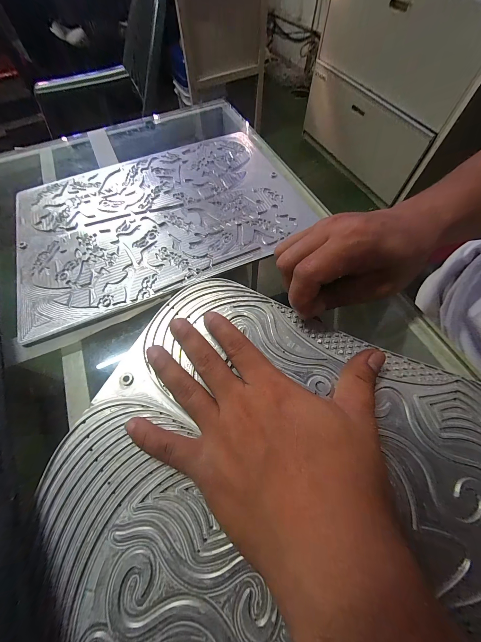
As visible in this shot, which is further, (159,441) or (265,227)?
(265,227)

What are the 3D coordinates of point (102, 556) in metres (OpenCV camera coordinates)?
(-0.073, 0.124, 0.121)

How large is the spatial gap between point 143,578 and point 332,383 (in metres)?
0.151

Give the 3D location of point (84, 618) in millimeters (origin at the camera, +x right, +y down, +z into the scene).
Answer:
(-76, 144, 111)

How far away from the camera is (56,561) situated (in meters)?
0.120

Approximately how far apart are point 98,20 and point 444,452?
2.167m

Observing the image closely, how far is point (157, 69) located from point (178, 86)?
11.9cm

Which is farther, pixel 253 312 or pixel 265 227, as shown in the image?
pixel 265 227

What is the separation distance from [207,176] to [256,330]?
0.200m

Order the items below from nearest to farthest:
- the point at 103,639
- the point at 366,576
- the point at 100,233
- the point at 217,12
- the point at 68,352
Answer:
the point at 366,576 → the point at 103,639 → the point at 68,352 → the point at 100,233 → the point at 217,12

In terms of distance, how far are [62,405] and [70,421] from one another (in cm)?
1.4

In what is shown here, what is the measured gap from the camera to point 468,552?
122 mm

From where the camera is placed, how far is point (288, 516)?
0.094m

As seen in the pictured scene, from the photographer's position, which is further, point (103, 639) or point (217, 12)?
point (217, 12)

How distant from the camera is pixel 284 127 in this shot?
5.449 ft

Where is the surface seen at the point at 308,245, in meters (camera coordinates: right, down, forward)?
(0.045, -0.052, 0.162)

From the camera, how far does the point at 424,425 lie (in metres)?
0.152

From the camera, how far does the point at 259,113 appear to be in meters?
1.638

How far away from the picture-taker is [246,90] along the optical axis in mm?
1430

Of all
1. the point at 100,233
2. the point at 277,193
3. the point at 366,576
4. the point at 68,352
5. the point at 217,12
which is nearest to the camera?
the point at 366,576

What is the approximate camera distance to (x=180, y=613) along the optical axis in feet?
0.366

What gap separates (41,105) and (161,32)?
0.855 m

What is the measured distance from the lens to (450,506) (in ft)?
0.435
